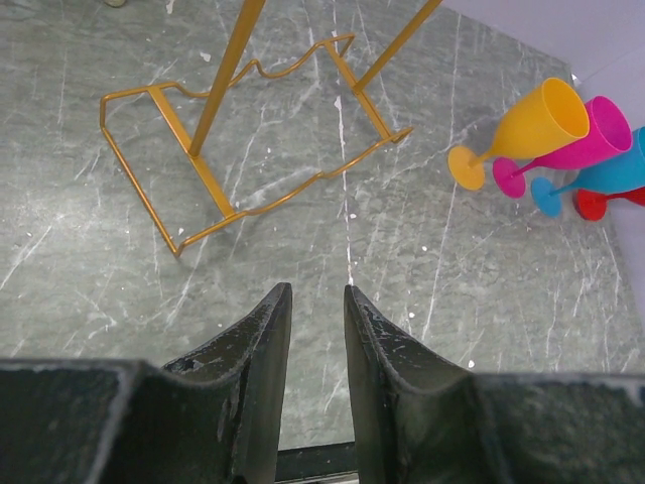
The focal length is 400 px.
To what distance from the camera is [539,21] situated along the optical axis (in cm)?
76.3

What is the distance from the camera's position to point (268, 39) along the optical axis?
51.5 centimetres

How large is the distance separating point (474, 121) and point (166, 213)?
1.697 ft

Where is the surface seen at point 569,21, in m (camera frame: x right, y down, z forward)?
(0.487, -0.437, 0.764)

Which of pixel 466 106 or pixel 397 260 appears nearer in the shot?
pixel 397 260

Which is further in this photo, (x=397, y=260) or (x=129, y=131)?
(x=397, y=260)

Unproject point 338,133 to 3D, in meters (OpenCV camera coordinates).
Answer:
(0.022, -0.146, 0.519)

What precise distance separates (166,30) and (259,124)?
0.149 m

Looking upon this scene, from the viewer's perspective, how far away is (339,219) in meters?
0.481

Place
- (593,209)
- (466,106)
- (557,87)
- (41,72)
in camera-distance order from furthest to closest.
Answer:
(593,209) → (466,106) → (557,87) → (41,72)

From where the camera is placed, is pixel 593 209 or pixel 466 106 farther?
pixel 593 209

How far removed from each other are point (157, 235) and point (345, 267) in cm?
20.7

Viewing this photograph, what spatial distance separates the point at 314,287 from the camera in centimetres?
44.0

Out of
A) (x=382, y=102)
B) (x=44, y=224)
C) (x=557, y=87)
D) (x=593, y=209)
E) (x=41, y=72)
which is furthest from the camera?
(x=593, y=209)

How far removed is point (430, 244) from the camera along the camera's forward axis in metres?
0.533

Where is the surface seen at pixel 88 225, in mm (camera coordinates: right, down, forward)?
(-214, -18, 359)

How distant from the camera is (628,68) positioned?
810mm

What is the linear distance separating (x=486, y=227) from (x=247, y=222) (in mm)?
367

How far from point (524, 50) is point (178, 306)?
834mm

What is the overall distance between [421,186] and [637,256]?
20.01 inches

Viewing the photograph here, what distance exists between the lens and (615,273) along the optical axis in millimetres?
709

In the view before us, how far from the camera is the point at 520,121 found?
0.484 meters

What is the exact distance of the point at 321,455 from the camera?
0.395m
